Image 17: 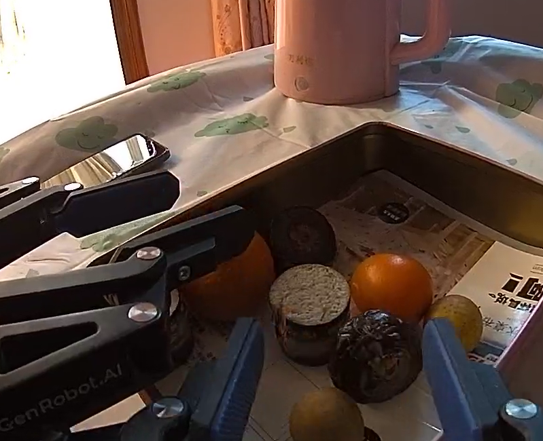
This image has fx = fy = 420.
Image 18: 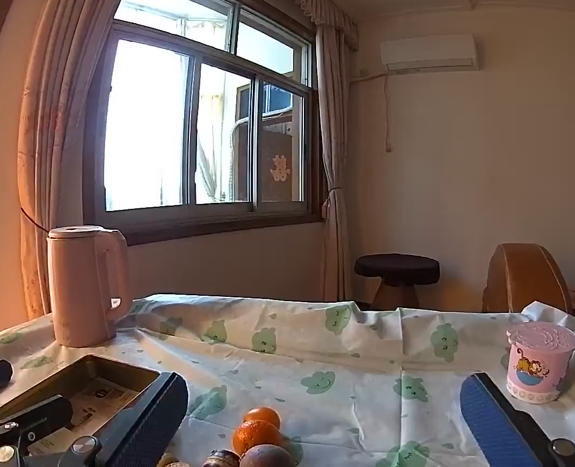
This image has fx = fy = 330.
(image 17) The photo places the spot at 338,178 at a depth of 25.8 cm.
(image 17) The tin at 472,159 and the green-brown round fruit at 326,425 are 16.2 cm apart.
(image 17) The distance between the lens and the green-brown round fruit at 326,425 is 12.1 cm.
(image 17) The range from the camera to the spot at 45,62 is 95.3 cm.
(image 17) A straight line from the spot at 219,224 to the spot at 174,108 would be 31.2 cm long.
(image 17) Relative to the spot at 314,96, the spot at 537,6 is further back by 77.8 cm.
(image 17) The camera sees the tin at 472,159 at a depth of 20.8 cm.
